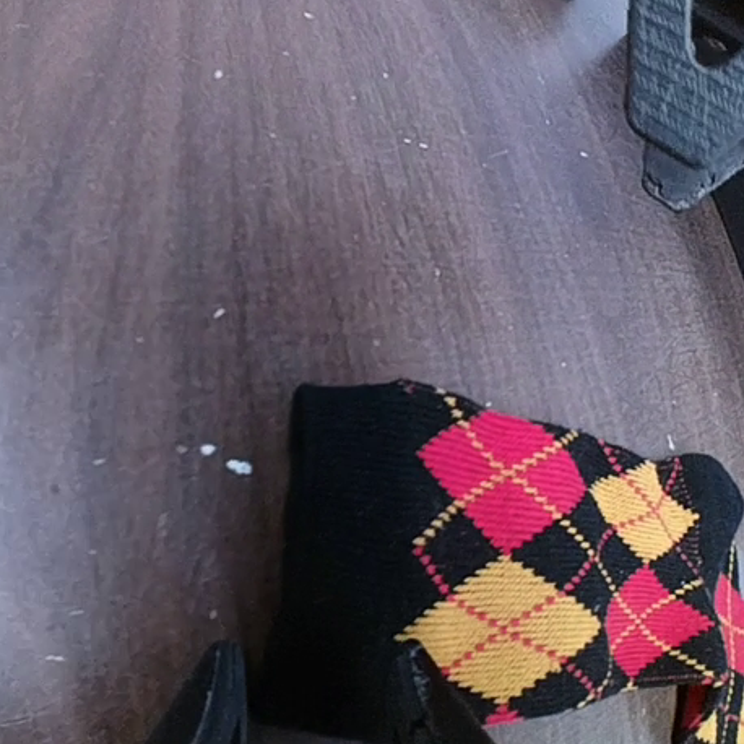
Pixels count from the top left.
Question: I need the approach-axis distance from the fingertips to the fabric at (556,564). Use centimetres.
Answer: 2.9 centimetres

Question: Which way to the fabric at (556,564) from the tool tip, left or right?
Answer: right

